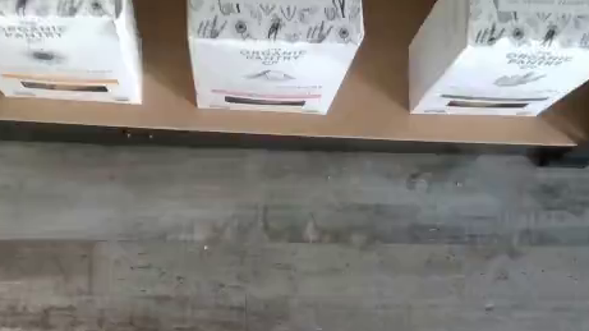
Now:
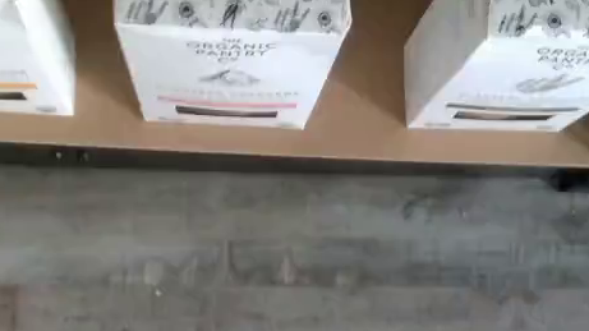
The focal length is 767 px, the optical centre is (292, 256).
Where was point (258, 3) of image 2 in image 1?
[294, 21]
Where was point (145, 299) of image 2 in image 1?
[195, 252]
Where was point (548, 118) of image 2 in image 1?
[524, 105]
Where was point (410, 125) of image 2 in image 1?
[413, 112]
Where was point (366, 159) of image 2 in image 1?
[376, 138]
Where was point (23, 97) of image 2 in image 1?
[105, 90]
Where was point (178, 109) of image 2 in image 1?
[226, 99]
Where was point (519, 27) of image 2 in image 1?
[491, 39]
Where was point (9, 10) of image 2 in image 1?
[109, 27]
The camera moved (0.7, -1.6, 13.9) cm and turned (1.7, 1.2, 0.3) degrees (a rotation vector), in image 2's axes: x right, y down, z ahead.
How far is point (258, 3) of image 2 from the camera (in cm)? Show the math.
Same point in image 1: (294, 21)
Lens distortion: small
With the camera's turn undone = (294, 21) rotated by (-1.7, -1.2, -0.3) degrees = (277, 46)
Shift in y = 46 − 3 = 43 px
Pixels from centre = 46 − 256 = -210 px
Depth = (focal length × move down − pixels from centre × move ahead) / shift = (767 × (-1.6) − (-210) × 13.9) / 43 = (-1227.2 − (-2919)) / 43 = 1691.8 / 43 = 39.3 cm
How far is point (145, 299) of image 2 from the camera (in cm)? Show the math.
Same point in image 1: (195, 252)
Lens distortion: small
With the camera's turn undone = (195, 252) rotated by (-1.7, -1.2, -0.3) degrees = (179, 275)
Shift in x = 179 − 145 = 34 px
Pixels from centre = 179 − 292 = -113 px
Depth = (focal length × move right − pixels from centre × move ahead) / shift = (767 × 0.7 − (-113) × 13.9) / 34 = (536.9 − (-1570.7)) / 34 = 2107.6 / 34 = 62.0 cm
